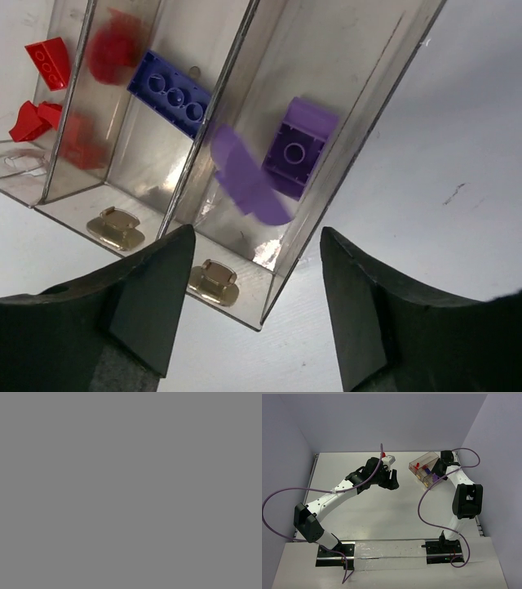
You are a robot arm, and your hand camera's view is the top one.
> How far forward, along the gripper's axis, is the purple square brick at (x=299, y=146) from the tips of the jaws?
A. 220 mm
B. 66 mm
C. 98 mm
D. 147 mm
B
> How far do the arm's fingertips sit from the blue-purple brick at (x=173, y=91)?
A. 70 mm
B. 126 mm
B
> If I wanted my jaws lined up with the purple square brick at (x=299, y=146), how far would I slide sideways?
A. 24 mm right
B. 24 mm left
A
